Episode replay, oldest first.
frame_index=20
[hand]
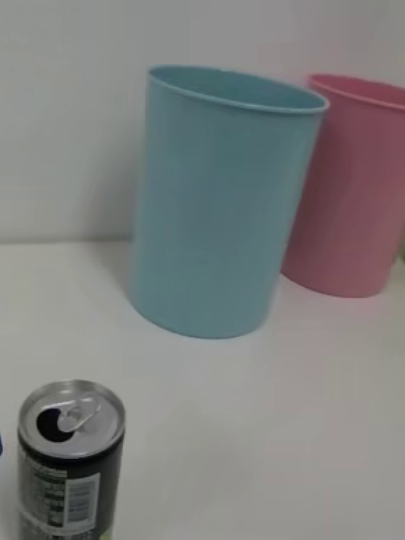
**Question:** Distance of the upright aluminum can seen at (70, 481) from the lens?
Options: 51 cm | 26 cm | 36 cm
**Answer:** 26 cm

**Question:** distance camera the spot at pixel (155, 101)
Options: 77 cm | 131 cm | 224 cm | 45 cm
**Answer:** 45 cm

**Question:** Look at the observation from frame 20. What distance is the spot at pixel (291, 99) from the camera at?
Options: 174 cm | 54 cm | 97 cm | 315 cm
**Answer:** 54 cm

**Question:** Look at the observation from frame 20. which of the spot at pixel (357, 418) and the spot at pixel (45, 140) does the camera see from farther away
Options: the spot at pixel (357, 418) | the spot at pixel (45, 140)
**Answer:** the spot at pixel (45, 140)

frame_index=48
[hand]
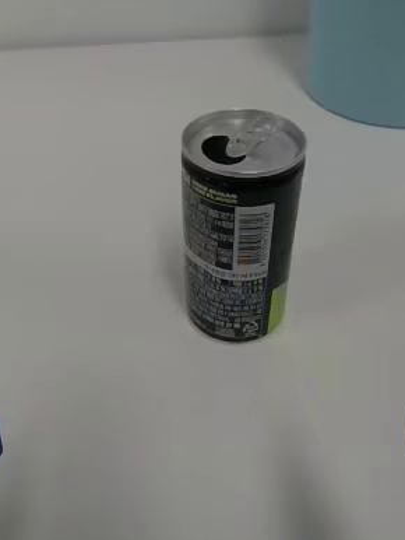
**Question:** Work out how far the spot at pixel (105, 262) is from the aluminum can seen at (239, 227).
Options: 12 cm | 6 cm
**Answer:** 12 cm

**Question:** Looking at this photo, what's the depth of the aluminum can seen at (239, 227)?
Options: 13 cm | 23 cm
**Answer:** 23 cm

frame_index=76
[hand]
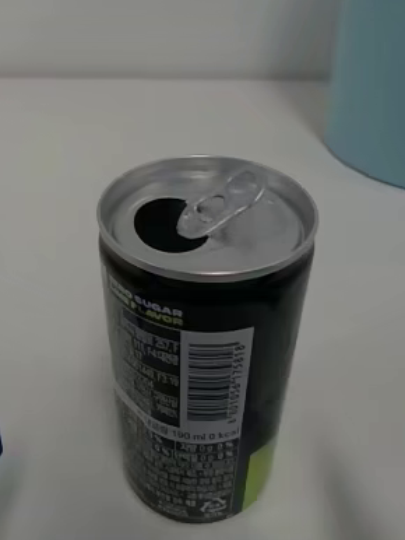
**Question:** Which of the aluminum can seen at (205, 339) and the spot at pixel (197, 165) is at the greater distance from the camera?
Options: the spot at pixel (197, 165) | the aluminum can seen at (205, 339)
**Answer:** the spot at pixel (197, 165)

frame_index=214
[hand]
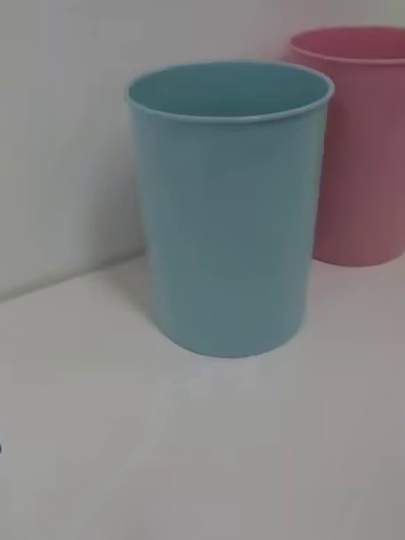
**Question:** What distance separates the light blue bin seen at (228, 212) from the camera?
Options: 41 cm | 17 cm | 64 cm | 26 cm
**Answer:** 41 cm

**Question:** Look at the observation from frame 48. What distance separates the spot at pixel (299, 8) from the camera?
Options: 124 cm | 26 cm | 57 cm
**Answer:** 57 cm

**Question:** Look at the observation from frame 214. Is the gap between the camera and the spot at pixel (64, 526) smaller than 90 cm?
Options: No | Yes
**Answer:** Yes

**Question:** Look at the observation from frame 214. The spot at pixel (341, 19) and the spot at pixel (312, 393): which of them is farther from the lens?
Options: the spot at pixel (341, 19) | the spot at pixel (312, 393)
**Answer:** the spot at pixel (341, 19)

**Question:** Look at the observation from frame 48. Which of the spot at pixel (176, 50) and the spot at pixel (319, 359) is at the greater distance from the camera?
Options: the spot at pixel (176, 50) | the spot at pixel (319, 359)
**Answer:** the spot at pixel (176, 50)

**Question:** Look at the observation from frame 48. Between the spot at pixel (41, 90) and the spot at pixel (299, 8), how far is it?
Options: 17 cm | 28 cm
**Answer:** 28 cm

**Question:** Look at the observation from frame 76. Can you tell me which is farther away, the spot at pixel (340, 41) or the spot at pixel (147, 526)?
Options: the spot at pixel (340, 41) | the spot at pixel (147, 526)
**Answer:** the spot at pixel (340, 41)

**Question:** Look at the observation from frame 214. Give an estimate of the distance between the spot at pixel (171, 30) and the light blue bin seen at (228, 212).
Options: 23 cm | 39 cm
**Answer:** 23 cm

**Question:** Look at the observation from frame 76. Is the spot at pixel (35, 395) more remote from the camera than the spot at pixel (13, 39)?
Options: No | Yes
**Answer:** No

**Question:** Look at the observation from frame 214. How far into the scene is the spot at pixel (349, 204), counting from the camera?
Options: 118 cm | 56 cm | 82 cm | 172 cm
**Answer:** 56 cm

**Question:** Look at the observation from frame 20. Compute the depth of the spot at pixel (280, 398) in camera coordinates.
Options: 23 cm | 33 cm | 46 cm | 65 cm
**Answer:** 46 cm

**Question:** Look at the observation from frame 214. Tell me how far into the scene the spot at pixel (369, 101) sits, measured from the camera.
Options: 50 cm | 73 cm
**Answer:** 50 cm

